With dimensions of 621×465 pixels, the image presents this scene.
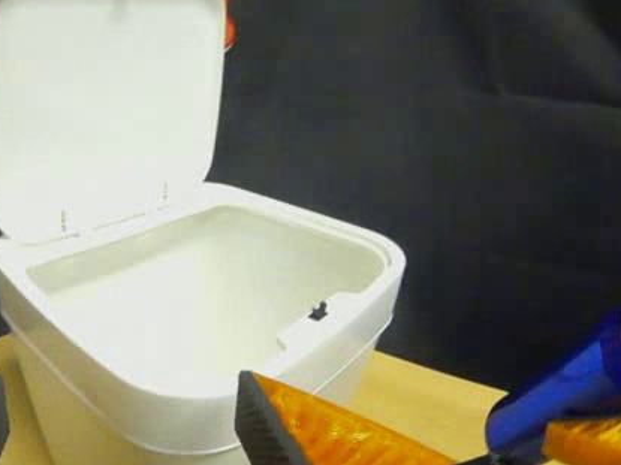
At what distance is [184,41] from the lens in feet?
1.01

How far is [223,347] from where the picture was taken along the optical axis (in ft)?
1.36

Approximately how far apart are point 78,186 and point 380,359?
466 millimetres

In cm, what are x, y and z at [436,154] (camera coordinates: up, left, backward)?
(15.7, -25.1, -90.3)

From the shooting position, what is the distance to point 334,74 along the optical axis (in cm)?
79.6

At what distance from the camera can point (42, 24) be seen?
21.4 cm

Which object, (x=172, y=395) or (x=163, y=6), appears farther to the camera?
(x=163, y=6)

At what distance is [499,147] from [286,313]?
671 millimetres

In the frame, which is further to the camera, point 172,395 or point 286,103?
point 286,103

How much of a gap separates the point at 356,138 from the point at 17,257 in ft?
2.44

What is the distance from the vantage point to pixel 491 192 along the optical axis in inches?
35.10

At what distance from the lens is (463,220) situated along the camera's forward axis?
0.93m

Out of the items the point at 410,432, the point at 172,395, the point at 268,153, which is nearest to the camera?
the point at 172,395

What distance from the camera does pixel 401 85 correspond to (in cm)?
87.4

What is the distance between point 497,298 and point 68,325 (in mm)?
922

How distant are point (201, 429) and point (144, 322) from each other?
8.81 inches

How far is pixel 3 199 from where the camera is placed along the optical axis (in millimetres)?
236

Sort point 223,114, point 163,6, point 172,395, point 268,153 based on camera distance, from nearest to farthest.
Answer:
point 172,395, point 163,6, point 223,114, point 268,153

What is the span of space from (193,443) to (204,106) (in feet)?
0.91

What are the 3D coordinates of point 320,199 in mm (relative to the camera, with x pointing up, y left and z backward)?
(70, -21, -929)

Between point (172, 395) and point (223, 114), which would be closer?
point (172, 395)

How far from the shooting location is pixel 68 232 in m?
0.28

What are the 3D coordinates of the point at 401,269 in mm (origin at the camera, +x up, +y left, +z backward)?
(-26, -56, -288)
